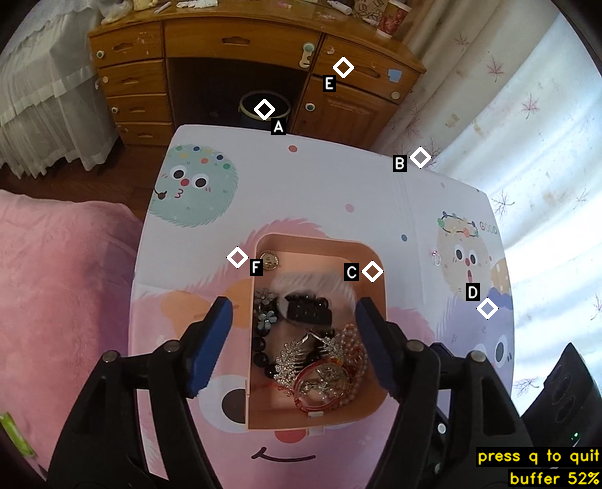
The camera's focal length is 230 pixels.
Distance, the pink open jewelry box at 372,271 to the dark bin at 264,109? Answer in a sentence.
Measured in 3D, the distance from the pink open jewelry box at 372,271 to the dark bin at 264,109 is 99.8 cm.
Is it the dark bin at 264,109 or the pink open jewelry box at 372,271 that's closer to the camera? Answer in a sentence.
In this photo, of the dark bin at 264,109 and the pink open jewelry box at 372,271, the one closer to the camera is the pink open jewelry box.
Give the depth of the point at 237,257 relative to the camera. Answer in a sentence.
The point at 237,257 lies at roughly 23.9 cm from the camera.
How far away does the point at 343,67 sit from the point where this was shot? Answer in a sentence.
From the viewpoint of this photo, the point at 343,67 is 57.3 cm away.
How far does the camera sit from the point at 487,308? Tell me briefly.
The depth of the point at 487,308 is 29.8 cm.
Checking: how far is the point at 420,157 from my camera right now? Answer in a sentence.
Seen from the camera, the point at 420,157 lies at a depth of 62.5 cm.
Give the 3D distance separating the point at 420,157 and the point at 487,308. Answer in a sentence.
Taking depth into account, the point at 420,157 and the point at 487,308 are 50.6 cm apart.
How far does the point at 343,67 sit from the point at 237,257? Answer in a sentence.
The real-world distance between the point at 237,257 and the point at 343,67 is approximately 67.6 cm.
